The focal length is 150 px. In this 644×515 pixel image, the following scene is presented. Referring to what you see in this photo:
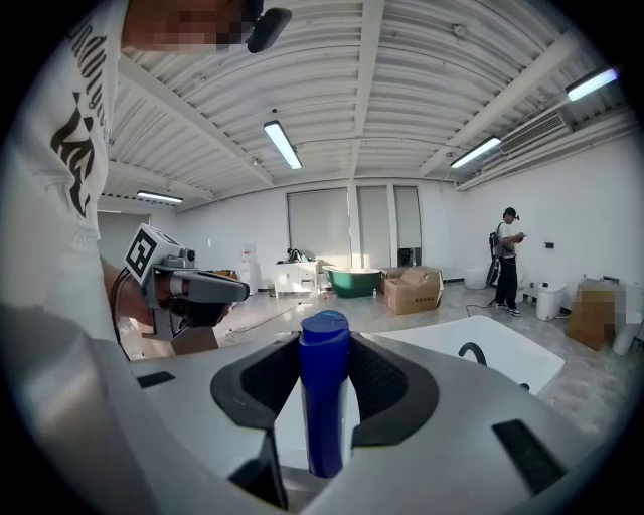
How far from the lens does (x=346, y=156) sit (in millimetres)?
2738

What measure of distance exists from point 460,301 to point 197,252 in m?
6.857

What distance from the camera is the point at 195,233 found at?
391.1 centimetres

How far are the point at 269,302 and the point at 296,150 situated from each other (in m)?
3.116

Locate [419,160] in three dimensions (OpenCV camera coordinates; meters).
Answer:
(2.119, -2.179, 2.715)

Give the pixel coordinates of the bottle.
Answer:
(325, 403)

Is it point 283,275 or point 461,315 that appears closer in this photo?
point 461,315

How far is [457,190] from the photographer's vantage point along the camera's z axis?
10.476 feet

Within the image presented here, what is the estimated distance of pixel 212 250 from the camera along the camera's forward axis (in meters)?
3.915

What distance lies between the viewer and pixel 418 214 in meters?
3.526

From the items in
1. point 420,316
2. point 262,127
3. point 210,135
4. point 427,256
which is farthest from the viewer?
point 427,256

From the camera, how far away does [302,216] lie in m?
3.765

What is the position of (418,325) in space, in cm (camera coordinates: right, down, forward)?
(132.9, 95.4, 184.4)

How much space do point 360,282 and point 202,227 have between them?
476.4cm

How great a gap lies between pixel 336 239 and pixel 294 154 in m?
2.198

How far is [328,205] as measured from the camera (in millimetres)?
3683

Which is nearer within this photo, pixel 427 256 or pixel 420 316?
pixel 420 316

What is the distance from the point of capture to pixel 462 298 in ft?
7.776
